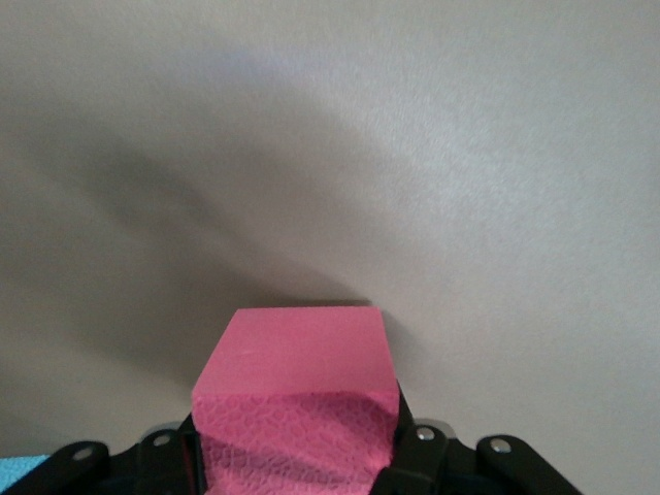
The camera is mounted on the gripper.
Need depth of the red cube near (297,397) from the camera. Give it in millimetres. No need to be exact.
109 mm
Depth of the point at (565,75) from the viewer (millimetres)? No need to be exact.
147 mm
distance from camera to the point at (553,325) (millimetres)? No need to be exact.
171 mm
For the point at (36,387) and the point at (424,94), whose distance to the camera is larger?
the point at (36,387)
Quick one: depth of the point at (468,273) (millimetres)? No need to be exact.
167 mm
